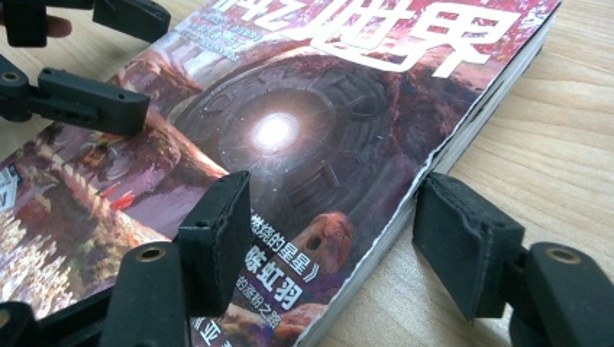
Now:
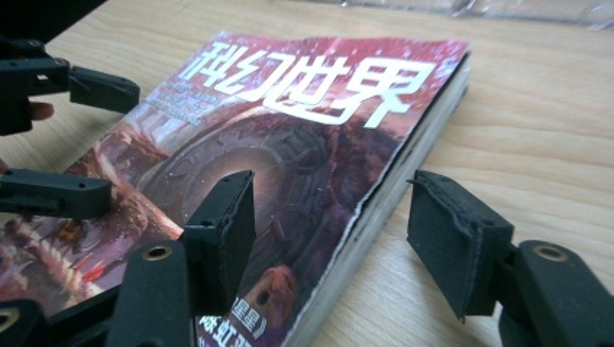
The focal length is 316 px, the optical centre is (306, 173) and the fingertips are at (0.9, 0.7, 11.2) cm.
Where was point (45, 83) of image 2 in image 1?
out of view
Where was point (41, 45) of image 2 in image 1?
out of view
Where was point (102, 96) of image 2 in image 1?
[128, 19]
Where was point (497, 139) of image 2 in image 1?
[570, 95]
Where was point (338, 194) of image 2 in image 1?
[402, 143]
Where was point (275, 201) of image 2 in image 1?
[326, 146]
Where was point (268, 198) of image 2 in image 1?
[317, 143]
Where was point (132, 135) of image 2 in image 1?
[161, 65]
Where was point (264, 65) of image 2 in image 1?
[311, 3]
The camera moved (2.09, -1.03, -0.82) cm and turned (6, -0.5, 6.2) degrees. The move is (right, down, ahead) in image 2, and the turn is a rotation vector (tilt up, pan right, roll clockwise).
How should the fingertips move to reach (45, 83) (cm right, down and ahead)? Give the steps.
Match in image 1: out of view, so can't triangulate
Depth ≈ 19.5 cm
Right of the camera ≈ -16.3 cm
Down from the camera ≈ -5.6 cm
Offset = (right, down, depth) - fingertips = (-16.3, -5.6, 19.5) - (0.9, 0.7, 11.2) = (-17.2, -6.3, 8.3) cm
Between the fingers? no
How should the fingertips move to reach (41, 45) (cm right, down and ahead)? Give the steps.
Match in image 1: out of view, so can't triangulate
Depth ≈ 20.3 cm
Right of the camera ≈ -17.2 cm
Down from the camera ≈ -8.3 cm
Offset = (right, down, depth) - fingertips = (-17.2, -8.3, 20.3) - (0.9, 0.7, 11.2) = (-18.1, -9.0, 9.1) cm
Between the fingers? no
